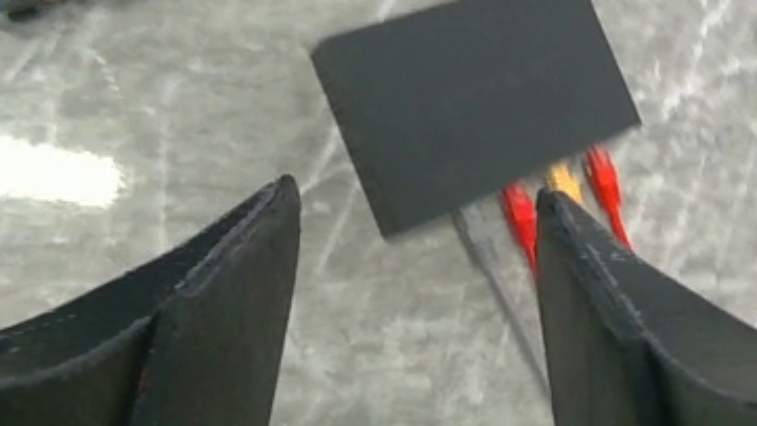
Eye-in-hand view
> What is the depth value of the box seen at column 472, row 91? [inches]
16.4 inches
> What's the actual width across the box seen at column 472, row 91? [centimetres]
9.7 centimetres
